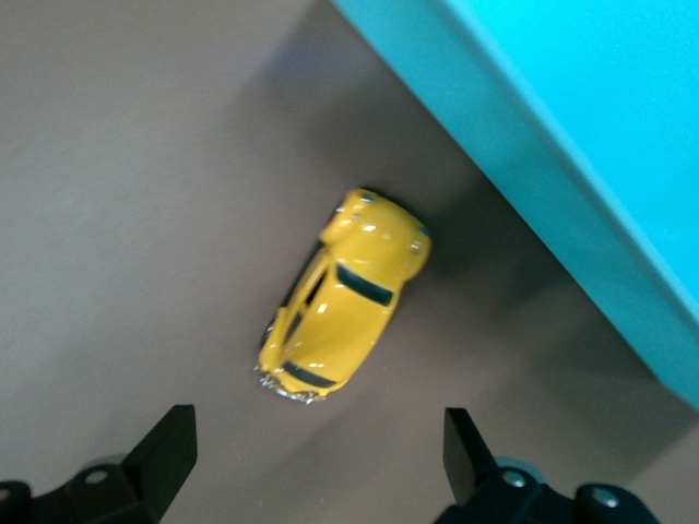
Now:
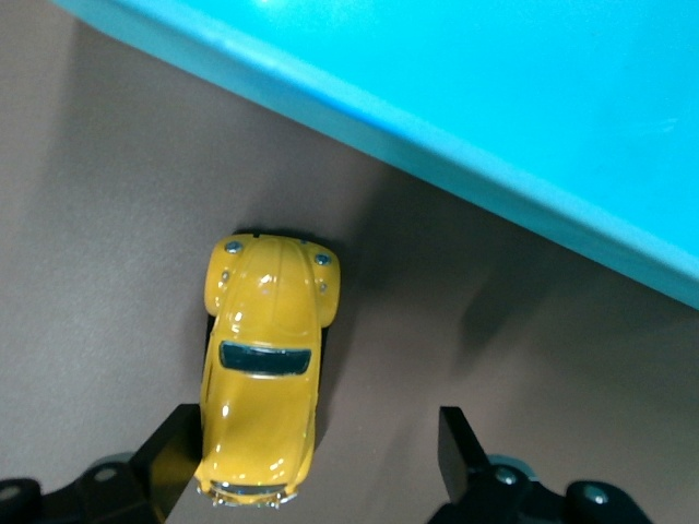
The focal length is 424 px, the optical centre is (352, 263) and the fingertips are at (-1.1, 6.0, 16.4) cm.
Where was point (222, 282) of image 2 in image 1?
[349, 220]
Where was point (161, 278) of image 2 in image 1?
[290, 203]
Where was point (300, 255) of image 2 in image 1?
[409, 222]
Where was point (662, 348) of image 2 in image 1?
[617, 392]
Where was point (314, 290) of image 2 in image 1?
[410, 251]
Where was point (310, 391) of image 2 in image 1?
[384, 320]
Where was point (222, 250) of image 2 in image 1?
[356, 196]
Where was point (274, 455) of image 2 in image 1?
[345, 355]
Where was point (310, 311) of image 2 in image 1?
[403, 264]
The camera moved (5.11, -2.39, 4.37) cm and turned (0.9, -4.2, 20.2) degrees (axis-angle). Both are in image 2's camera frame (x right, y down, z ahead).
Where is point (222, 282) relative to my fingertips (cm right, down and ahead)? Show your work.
Match in image 1: (349, 220)
Lens distortion: small
With the camera's turn undone = (349, 220) rotated by (-0.9, 4.2, -20.2) degrees = (366, 225)
Parallax in x = 366 − 222 = 144 px
Pixels from centre = 366 − 352 = 14 px
Depth = (focal length × move right − pixels from centre × move ahead) ÷ parallax = (424 × 5.11 − 14 × 4.37) ÷ 144 = (2166.64 − 61.18) ÷ 144 = 2105.46 ÷ 144 = 14.6 cm
Right of the camera = (x − centre x) × depth ÷ focal length = (222 − 352) × 14.6 ÷ 424 = -4.5 cm
Down from the camera = (y − centre y) × depth ÷ focal length = (282 − 263) × 14.6 ÷ 424 = 0.7 cm
Offset = (right, down, depth) − fingertips = (-4.5, 0.7, 14.6) − (-1.1, 6.0, 16.4) = (-3.4, -5.3, -1.8) cm
Would the fingertips close on that exact spot? no
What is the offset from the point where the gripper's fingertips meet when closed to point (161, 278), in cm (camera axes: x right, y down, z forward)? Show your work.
Match in image 1: (290, 203)
Lens distortion: small
With the camera's turn undone = (290, 203) rotated by (-0.9, 4.2, -20.2) degrees = (305, 230)
Parallax in x = 305 − 161 = 144 px
Pixels from centre = 305 − 352 = -47 px
Depth = (focal length × move right − pixels from centre × move ahead) ÷ parallax = (424 × 5.11 − (-47) × 4.37) ÷ 144 = (2166.64 − (-205.39)) ÷ 144 = 2372.03 ÷ 144 = 16.5 cm
Right of the camera = (x − centre x) × depth ÷ focal length = (161 − 352) × 16.5 ÷ 424 = -7.4 cm
Down from the camera = (y − centre y) × depth ÷ focal length = (278 − 263) × 16.5 ÷ 424 = 0.6 cm
Offset = (right, down, depth) − fingertips = (-7.4, 0.6, 16.5) − (-1.1, 6.0, 16.4) = (-6.3, -5.4, 0.1) cm
Would the fingertips close on that exact spot? no
